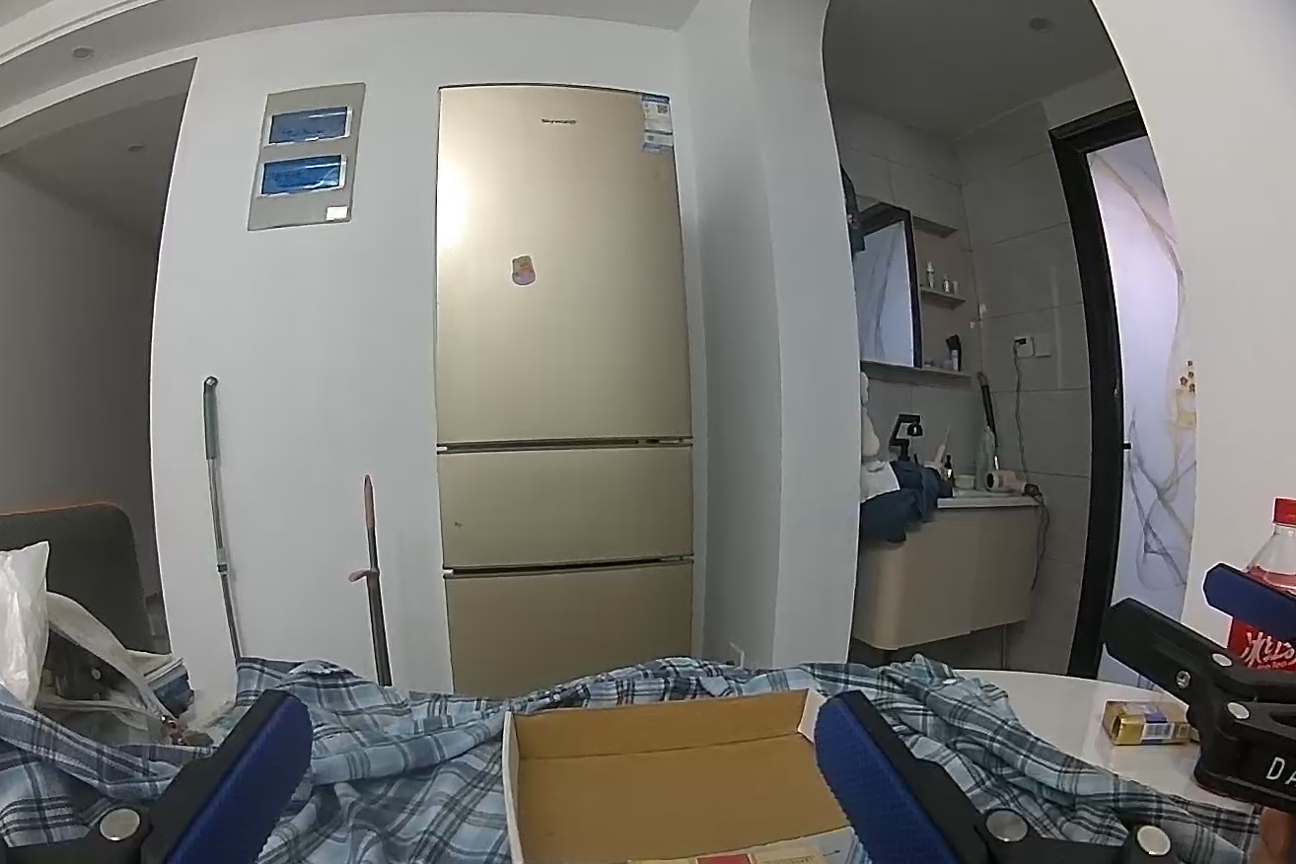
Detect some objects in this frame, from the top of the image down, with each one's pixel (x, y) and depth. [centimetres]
bathroom mirror: [887, 299]; 192.0 cm
gold refrigerator: [563, 379]; 118.5 cm

